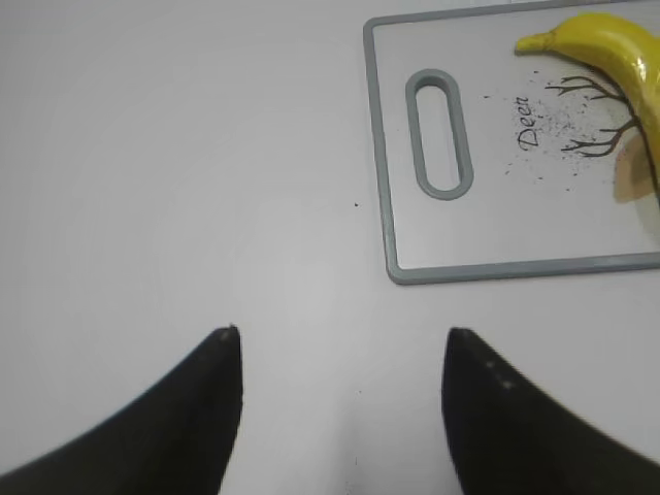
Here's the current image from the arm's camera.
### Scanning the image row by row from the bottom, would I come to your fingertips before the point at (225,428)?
No

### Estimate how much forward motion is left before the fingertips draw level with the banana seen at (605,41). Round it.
11 in

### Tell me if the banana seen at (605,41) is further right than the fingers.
Yes

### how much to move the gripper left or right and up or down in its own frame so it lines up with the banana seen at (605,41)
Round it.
Right by 7 in; up by 3 in

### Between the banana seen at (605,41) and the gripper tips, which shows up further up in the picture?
The banana seen at (605,41)

